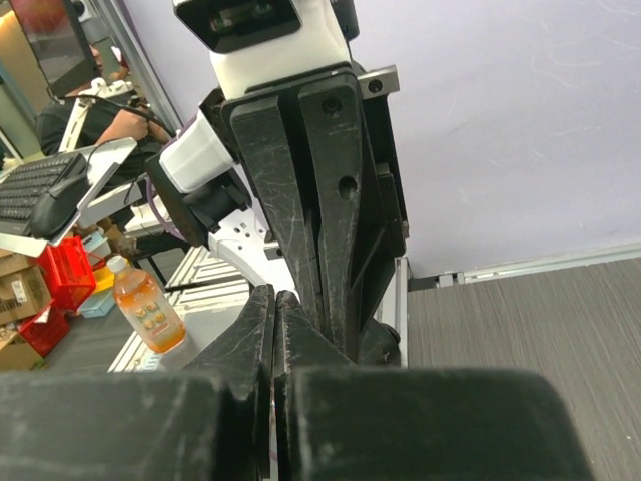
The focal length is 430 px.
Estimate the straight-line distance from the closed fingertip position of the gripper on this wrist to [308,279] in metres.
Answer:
0.032

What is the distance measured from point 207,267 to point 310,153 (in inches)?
35.51

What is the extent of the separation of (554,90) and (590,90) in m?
0.044

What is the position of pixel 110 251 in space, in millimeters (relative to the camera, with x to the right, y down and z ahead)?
(-1558, 78, 3083)

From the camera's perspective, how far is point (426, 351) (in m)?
0.619

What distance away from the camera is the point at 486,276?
71.5 cm

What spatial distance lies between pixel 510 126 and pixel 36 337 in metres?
2.780

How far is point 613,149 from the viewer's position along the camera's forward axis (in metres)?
0.645

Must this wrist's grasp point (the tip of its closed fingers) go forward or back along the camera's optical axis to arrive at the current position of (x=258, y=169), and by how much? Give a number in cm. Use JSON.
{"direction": "forward", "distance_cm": 3.4}

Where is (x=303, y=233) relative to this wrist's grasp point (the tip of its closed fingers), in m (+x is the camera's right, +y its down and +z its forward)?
(0.008, -0.023, 0.031)

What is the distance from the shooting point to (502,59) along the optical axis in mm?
596

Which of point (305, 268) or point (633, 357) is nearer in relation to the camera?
point (305, 268)

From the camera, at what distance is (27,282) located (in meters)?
2.445

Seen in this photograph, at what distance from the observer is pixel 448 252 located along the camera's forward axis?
2.570 feet

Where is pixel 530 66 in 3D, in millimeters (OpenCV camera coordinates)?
(276, -230, 598)

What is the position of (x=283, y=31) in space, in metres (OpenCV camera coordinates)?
(-0.015, -0.084, 0.174)

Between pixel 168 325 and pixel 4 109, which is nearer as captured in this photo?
pixel 168 325

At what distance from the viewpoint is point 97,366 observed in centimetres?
221.7

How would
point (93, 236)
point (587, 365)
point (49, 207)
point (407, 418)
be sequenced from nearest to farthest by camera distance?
point (407, 418)
point (49, 207)
point (587, 365)
point (93, 236)

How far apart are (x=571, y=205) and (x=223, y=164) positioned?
0.565 meters

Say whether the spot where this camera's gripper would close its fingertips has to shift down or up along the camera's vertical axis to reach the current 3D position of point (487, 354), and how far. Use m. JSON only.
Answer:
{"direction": "down", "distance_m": 0.129}

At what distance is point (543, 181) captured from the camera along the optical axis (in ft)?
2.254

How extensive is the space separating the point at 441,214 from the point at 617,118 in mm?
266

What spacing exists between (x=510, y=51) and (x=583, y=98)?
0.396 feet

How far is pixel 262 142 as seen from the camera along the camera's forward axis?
0.586 feet

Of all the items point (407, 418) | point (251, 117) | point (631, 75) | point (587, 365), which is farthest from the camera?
point (631, 75)

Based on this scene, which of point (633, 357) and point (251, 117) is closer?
point (251, 117)
